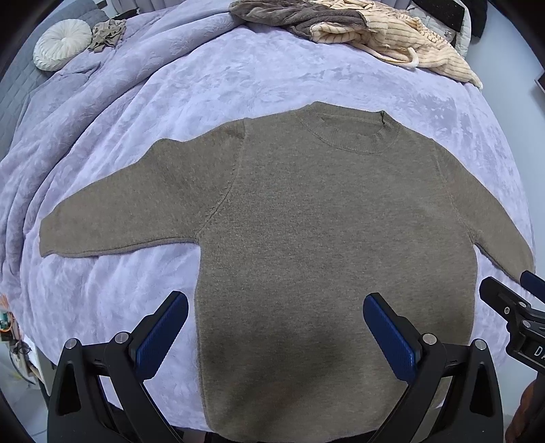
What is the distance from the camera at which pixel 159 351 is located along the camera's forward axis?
75mm

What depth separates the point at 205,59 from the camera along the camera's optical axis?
33.7cm

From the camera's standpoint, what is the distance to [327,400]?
0.607ft

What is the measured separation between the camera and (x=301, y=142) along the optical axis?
0.271 metres

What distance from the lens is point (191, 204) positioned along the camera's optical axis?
248 mm

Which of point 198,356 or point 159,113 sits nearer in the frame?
point 198,356

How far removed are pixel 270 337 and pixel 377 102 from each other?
0.403m

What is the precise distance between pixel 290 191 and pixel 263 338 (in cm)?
17.2

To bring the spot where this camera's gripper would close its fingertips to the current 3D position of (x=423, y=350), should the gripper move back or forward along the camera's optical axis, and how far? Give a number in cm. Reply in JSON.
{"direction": "back", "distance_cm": 7.3}

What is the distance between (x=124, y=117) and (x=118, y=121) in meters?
0.018

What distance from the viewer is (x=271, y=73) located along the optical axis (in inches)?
12.35

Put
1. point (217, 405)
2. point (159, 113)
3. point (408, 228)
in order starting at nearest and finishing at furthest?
point (217, 405) < point (408, 228) < point (159, 113)

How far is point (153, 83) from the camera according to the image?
0.325 metres

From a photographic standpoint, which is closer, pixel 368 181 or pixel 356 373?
pixel 356 373

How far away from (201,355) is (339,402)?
0.570 feet

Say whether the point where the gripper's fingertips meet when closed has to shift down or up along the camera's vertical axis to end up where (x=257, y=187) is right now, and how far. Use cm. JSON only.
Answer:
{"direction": "up", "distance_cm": 8.9}

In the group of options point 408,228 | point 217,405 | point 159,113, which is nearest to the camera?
point 217,405

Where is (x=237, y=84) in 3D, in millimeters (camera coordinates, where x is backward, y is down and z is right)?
(-307, -264, -64)

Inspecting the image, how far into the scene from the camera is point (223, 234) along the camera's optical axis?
0.779 ft

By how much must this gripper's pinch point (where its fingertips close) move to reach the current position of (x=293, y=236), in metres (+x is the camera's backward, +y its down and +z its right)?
(-0.107, -0.030, 0.023)

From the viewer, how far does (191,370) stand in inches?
8.12

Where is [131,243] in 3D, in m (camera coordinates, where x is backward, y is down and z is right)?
(-0.238, 0.016, -0.189)

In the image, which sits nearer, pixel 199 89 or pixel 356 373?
pixel 356 373

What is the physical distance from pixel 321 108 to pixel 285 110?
56mm

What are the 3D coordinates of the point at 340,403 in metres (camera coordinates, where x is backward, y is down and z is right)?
(-0.183, 0.208, 0.082)

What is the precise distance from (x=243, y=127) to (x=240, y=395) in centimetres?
34.9

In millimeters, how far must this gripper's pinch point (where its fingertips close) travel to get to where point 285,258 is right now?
101
